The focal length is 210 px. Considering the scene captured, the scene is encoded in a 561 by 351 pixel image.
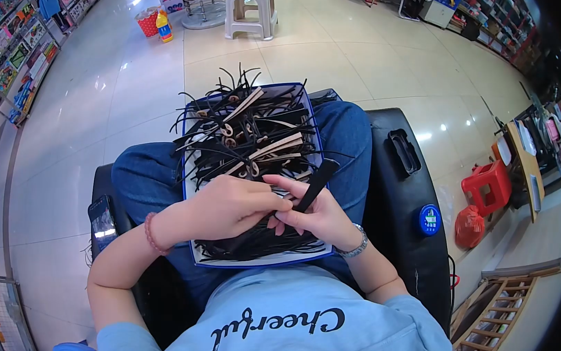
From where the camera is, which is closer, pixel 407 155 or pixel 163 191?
pixel 163 191

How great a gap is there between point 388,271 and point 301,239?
19.2 centimetres

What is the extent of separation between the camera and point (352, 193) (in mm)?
431

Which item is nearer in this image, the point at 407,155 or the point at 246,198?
the point at 246,198

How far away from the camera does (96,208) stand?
35.6cm

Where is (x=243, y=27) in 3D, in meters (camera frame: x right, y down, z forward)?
(-0.238, -1.068, 1.245)

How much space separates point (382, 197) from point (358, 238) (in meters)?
0.210

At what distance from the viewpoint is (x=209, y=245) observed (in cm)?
38.3

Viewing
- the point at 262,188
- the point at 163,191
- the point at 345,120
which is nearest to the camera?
the point at 262,188

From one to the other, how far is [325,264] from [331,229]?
0.658ft

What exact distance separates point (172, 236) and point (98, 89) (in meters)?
1.796

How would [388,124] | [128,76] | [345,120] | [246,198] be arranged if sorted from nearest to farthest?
[246,198]
[345,120]
[388,124]
[128,76]

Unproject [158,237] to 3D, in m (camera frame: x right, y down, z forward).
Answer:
(-0.144, 0.075, 0.215)

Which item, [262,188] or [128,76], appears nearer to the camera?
[262,188]

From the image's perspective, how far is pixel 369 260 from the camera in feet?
1.056

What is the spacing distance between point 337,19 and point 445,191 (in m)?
1.773

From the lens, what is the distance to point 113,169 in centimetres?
33.5

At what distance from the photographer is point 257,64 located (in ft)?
4.113

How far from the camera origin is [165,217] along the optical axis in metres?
0.224

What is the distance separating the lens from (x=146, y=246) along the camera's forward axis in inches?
8.31

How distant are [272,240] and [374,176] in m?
0.272

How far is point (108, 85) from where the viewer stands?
1.143 metres

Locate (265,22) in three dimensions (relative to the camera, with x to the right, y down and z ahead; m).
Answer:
(-0.079, -1.076, 1.211)
